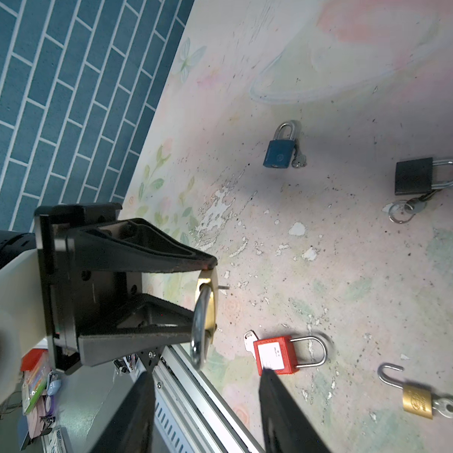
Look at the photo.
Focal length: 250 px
A vertical partition drawn in the image halfway between the brass padlock at x=419, y=401 and the red padlock at x=273, y=351 splits the picture in two. Which part holds the brass padlock at x=419, y=401: left or right?
(A) left
(B) right
B
If the red padlock at x=273, y=351's image x-coordinate (increasing rightward) were mistakenly reported using the brass padlock at x=419, y=401's, would the value be too small or too large?
(A) too small
(B) too large
B
